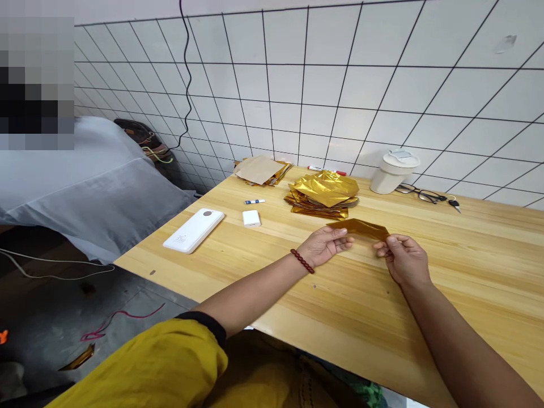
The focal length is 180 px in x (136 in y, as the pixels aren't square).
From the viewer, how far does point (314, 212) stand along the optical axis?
494 millimetres

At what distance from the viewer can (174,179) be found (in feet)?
4.116

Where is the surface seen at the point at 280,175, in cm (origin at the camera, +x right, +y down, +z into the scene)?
(3.0, -13.2, 62.2)

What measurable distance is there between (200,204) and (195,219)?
0.098 meters

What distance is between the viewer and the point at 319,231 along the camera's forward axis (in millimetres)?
387

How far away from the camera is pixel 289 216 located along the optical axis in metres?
0.494

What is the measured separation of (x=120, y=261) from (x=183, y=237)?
0.156 m

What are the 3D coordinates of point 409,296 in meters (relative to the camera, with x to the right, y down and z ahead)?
(0.244, 0.217, 0.295)

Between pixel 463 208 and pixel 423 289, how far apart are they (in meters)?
0.412

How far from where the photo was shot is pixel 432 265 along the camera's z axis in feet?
1.176

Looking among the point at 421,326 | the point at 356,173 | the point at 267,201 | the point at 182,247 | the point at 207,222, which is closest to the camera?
the point at 421,326

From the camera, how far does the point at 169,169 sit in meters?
1.143

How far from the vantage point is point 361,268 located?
360mm

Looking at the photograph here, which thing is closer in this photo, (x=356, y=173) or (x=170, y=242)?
(x=170, y=242)

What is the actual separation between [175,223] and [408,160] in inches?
25.60

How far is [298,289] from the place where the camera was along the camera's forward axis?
34.3 cm

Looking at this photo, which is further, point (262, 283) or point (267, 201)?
point (267, 201)

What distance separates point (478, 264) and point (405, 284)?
221mm

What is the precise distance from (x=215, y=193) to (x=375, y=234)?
464 mm

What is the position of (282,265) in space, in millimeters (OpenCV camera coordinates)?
(21, 159, 344)

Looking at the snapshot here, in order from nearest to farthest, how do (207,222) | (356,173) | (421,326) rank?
(421,326) → (207,222) → (356,173)

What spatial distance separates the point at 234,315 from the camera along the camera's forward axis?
0.266 m
